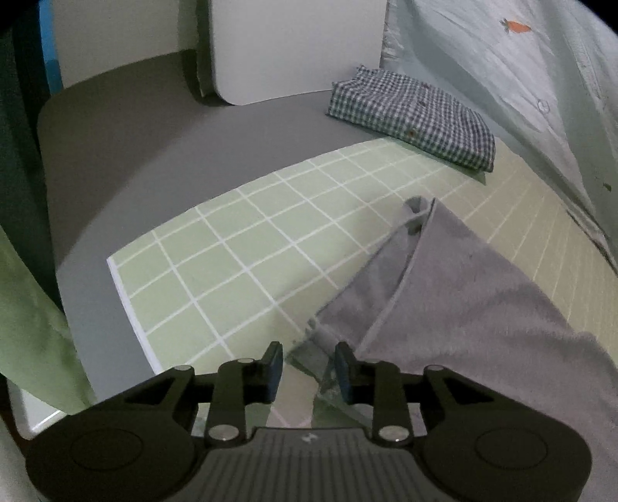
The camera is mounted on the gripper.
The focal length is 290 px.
What's the distance from my viewpoint to pixel (189, 116) (centimetres)? Number only.

36.9

Which sits in front relative to the camera, pixel (121, 268) or pixel (470, 111)?

pixel (121, 268)

What's the camera's distance to pixel (329, 141) (centimetres)? Number only.

36.5

In this image, is pixel (299, 299) over 40 cm away from the camera?

No.

Relative to the camera, is pixel (420, 119) nearer than pixel (96, 302)?

No.

Estimate the real-world distance between pixel (96, 302) and pixel (470, 111). [centimetres] Number only.

62.5

